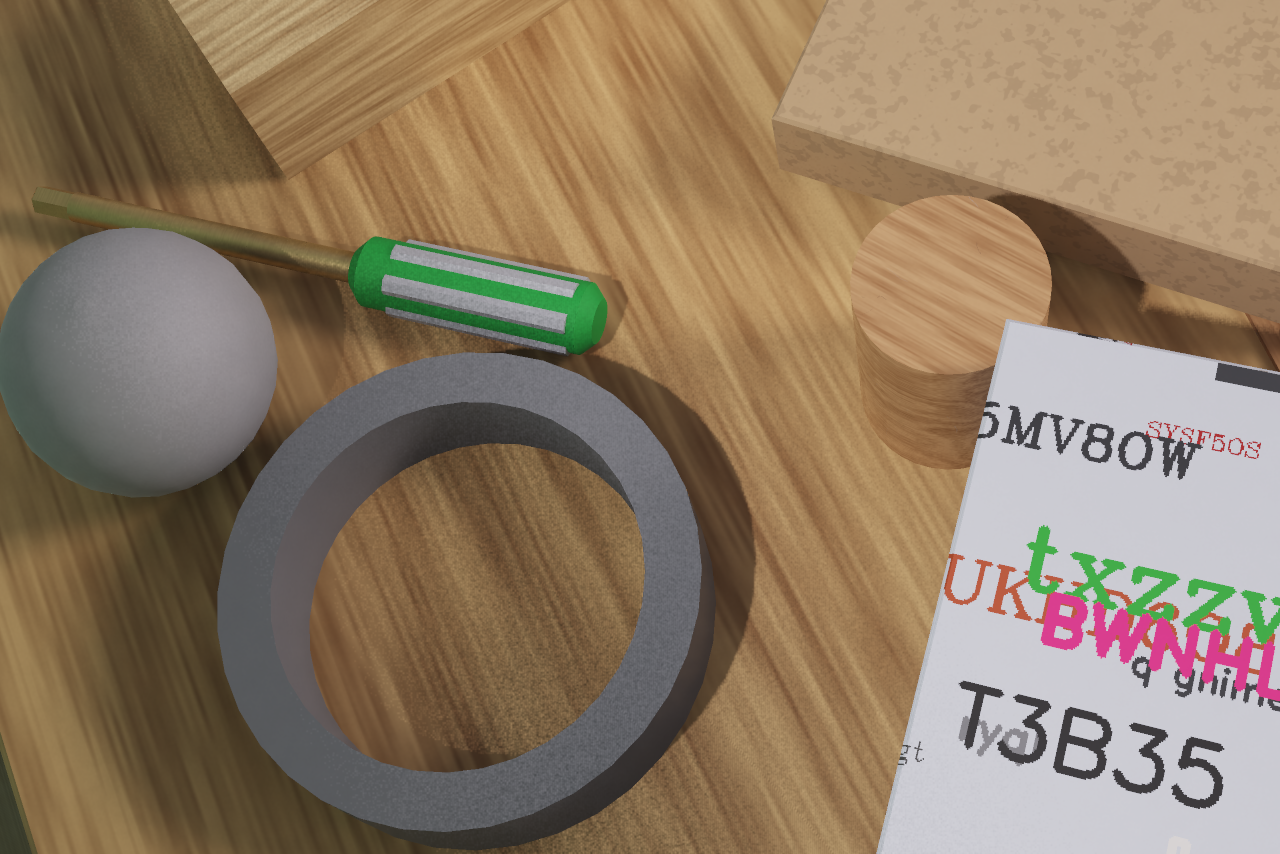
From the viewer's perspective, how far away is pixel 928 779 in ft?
0.91

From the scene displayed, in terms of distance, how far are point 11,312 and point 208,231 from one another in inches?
2.25

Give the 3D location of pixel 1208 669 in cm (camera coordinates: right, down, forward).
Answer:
(8.9, 3.8, 27.8)

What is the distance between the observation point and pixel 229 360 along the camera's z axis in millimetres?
359

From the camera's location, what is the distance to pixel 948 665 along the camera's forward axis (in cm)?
28.5

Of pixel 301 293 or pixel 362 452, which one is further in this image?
pixel 301 293

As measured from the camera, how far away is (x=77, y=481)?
368 millimetres

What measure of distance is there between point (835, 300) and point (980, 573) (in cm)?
11.2

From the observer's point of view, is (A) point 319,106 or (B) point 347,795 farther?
(A) point 319,106

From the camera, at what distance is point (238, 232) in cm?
40.4

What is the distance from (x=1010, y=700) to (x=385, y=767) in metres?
0.12

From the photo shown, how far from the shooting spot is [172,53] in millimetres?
440

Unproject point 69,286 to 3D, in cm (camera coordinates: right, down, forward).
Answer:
(-11.3, -2.8, 35.3)

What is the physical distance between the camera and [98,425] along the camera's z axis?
1.152ft

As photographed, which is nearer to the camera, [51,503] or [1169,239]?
[1169,239]

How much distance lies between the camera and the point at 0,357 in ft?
1.19

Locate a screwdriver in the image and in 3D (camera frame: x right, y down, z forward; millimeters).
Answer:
(391, 275), at (-54, -33, 388)

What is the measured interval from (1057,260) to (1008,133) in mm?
32
